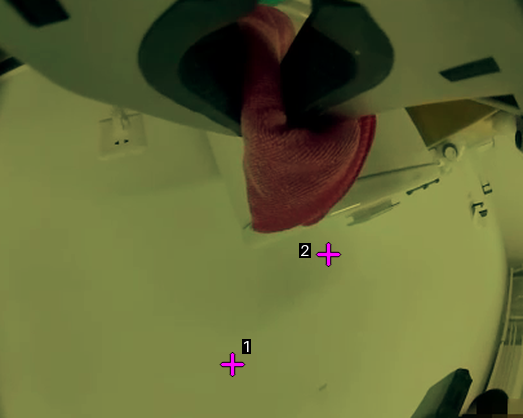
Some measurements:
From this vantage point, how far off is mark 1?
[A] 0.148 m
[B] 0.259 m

[B]

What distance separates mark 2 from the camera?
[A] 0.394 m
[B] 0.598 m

[A]

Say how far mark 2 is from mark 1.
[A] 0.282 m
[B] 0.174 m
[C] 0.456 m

[A]

